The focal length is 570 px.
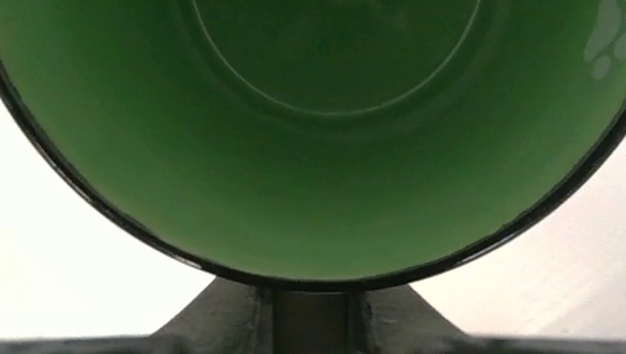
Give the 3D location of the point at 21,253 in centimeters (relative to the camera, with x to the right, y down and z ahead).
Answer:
(-11.2, 2.9, 21.8)

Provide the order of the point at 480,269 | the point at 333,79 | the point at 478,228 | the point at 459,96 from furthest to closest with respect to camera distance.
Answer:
1. the point at 480,269
2. the point at 333,79
3. the point at 459,96
4. the point at 478,228

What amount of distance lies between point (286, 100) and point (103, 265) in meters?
0.103

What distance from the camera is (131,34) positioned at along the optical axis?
126mm

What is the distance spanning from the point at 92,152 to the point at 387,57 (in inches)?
3.98

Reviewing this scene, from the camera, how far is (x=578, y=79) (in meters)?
0.094

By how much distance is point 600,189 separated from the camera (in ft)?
0.635

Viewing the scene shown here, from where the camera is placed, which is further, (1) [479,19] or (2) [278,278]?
(1) [479,19]

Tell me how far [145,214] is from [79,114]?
2.3cm

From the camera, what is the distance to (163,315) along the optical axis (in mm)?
222

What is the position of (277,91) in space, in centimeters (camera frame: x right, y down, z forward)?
(-1.1, -2.6, 17.2)

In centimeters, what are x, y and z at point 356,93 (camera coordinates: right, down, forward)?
(1.3, -2.5, 17.1)

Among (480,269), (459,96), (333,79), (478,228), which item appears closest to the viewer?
(478,228)

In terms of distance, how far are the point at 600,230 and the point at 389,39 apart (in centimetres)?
10.5

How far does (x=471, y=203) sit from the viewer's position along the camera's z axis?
0.093m

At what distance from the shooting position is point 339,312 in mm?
86

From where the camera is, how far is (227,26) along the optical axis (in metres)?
0.169

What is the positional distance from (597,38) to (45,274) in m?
0.207

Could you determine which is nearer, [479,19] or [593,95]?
[593,95]

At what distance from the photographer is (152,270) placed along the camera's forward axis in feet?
0.710

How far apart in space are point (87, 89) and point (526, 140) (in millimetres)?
78

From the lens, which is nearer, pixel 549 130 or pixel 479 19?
pixel 549 130

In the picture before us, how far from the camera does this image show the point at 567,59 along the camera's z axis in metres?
0.101
